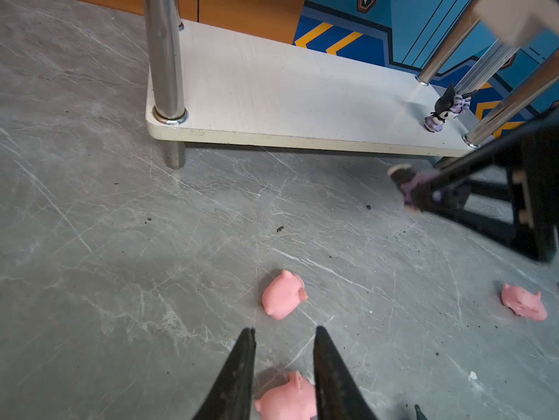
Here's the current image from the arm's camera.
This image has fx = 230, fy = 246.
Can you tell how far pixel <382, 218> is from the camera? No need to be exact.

It's about 33 centimeters away.

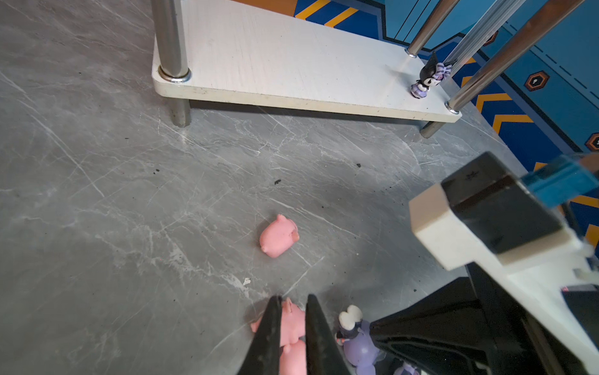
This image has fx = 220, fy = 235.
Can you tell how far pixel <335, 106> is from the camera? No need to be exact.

It's about 30 centimeters away.

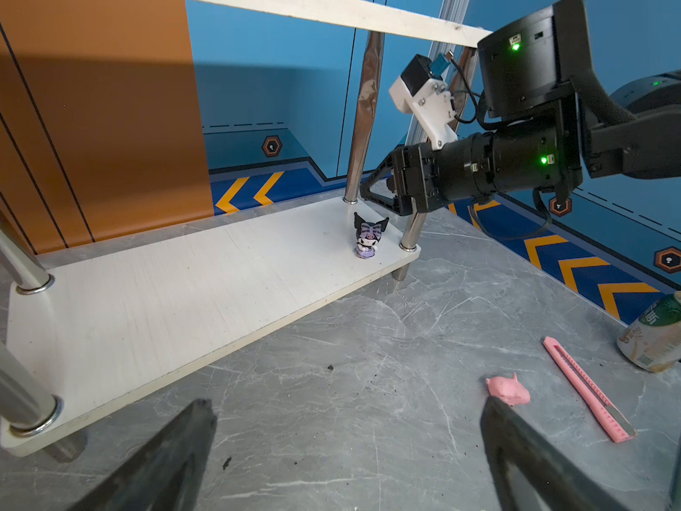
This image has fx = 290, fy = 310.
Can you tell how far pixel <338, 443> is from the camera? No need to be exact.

It's about 31 centimeters away.

